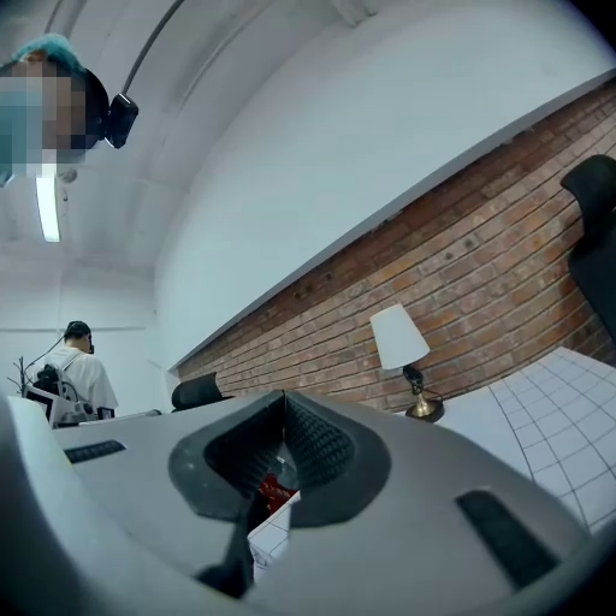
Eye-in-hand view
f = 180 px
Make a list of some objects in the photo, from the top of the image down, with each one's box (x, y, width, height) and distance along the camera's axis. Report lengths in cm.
white table lamp: [371, 304, 72, 117]; 47.8 cm
black office chair: [171, 372, 60, 41]; 88.2 cm

